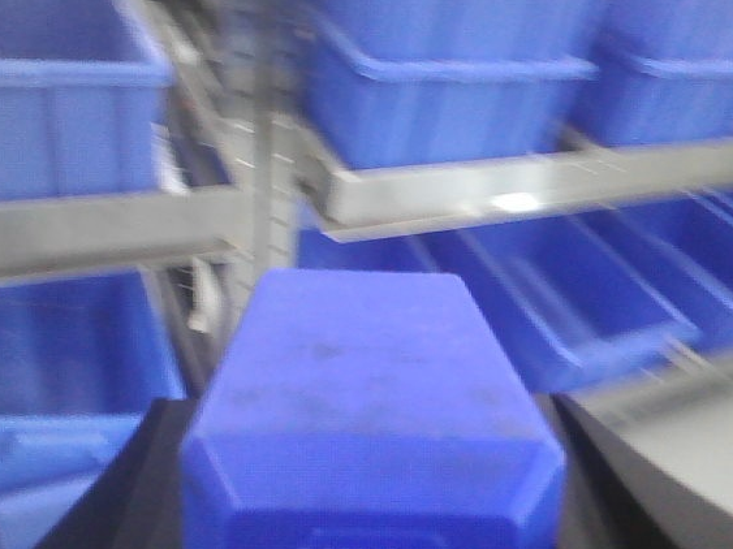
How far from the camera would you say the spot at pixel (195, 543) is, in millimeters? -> About 75 millimeters.
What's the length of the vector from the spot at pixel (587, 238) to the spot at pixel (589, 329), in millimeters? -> Approximately 231 millimeters.
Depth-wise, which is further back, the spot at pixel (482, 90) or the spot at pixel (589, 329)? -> The more distant is the spot at pixel (589, 329).
